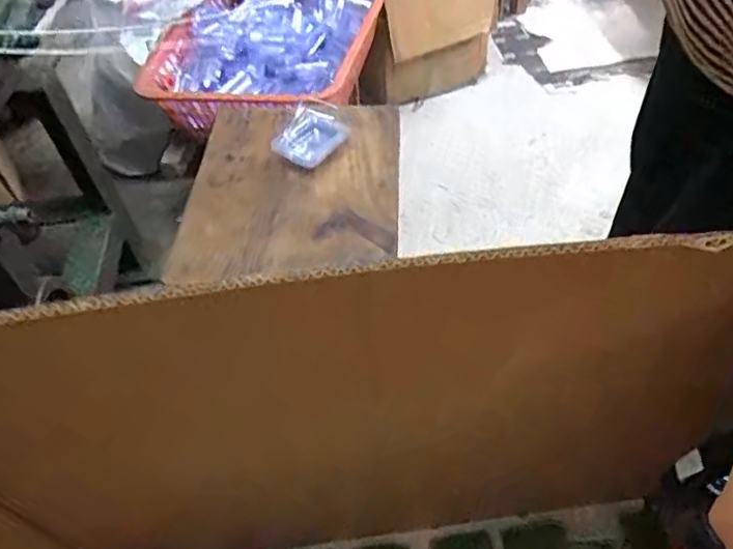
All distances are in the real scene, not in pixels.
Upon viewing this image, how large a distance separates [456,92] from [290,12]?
56.5cm

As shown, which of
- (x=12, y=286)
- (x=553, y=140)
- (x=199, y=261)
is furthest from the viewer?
(x=553, y=140)

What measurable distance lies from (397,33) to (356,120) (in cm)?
68.7

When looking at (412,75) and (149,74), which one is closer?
(149,74)

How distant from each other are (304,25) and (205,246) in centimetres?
78.2

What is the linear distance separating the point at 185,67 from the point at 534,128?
88.1cm

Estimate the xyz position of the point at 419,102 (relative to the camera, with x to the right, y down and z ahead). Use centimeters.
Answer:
(14.2, -46.0, 164.0)

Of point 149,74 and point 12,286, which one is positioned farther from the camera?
point 149,74

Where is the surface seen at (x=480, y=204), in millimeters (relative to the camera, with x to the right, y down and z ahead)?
(262, -160, 1407)

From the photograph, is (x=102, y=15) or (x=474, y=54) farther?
(x=474, y=54)

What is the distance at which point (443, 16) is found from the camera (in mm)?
1464

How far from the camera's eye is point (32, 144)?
1684mm

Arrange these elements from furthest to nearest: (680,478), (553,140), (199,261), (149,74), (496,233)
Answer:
1. (553,140)
2. (496,233)
3. (149,74)
4. (199,261)
5. (680,478)

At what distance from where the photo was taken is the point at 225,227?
2.375 feet

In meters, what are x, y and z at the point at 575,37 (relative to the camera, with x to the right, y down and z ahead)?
(0.712, -0.804, 2.076)

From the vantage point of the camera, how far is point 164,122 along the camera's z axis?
172.3 cm

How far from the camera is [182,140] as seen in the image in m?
1.193

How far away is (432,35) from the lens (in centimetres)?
145.8

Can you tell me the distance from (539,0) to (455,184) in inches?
40.68

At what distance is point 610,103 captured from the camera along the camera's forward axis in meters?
1.655

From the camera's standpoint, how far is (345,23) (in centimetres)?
132.5

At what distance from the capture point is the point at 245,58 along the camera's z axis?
1.264 m

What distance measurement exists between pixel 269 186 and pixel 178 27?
2.139 ft
